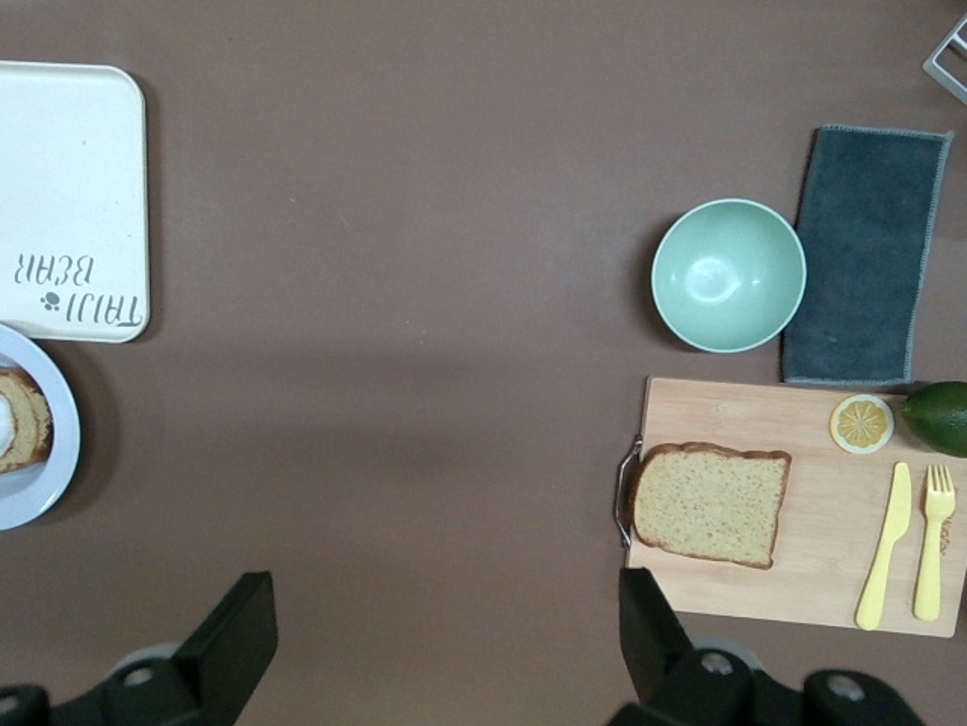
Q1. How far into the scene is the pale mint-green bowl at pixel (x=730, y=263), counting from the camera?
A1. I'd estimate 54.7 centimeters.

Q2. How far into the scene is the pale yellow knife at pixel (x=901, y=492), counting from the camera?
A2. I'd estimate 56.4 centimeters.

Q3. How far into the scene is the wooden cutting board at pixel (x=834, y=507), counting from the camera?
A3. I'd estimate 57.1 centimeters.

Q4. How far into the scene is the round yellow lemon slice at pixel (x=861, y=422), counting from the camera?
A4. I'd estimate 55.6 centimeters.

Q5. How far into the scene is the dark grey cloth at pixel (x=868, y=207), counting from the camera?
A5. I'd estimate 54.0 centimeters.

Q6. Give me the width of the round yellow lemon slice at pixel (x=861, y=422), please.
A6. Something like 5.9 centimeters.

